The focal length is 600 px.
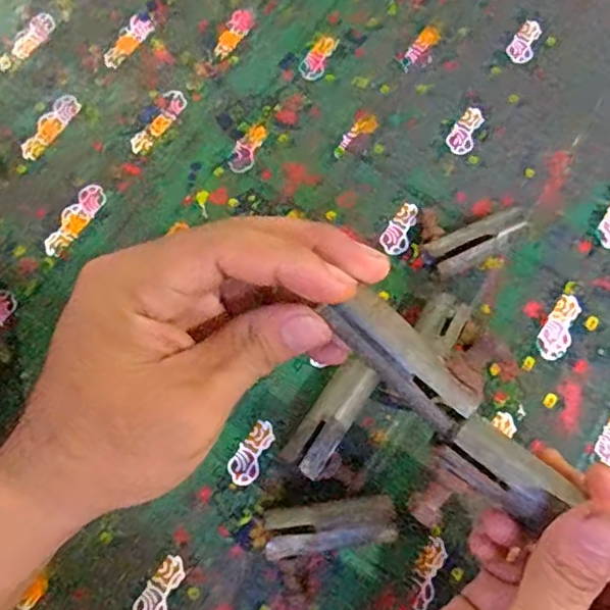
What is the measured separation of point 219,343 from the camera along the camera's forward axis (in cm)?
21.8

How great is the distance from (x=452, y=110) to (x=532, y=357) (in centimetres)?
15.9

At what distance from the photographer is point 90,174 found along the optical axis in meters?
0.353

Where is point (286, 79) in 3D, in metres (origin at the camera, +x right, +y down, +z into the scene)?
(-0.012, -0.141, 0.375)

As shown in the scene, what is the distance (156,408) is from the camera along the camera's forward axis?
0.657ft

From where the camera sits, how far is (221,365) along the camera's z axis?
8.28 inches

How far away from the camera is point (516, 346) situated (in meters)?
0.327

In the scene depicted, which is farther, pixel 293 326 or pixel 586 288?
pixel 586 288

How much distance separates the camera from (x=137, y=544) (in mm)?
296

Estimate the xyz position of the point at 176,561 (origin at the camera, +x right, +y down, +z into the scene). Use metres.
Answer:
(-0.063, 0.125, 0.293)

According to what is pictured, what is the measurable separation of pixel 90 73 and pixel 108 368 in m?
0.250

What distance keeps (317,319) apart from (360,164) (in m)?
0.174

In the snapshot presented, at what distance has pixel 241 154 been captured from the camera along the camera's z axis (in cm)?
36.0

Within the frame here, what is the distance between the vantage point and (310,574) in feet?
0.956

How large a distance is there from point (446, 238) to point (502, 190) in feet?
0.191

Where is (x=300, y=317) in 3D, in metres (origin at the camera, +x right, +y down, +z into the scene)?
(-0.002, 0.005, 0.216)

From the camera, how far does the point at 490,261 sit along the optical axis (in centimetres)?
34.0

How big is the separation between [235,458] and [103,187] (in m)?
0.175

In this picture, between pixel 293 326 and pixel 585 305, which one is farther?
pixel 585 305

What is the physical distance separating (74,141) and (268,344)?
21.8 cm

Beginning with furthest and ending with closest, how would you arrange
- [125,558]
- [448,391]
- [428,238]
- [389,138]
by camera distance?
[389,138] → [428,238] → [125,558] → [448,391]

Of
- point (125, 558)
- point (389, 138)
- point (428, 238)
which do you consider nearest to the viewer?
point (125, 558)

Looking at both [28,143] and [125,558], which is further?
[28,143]
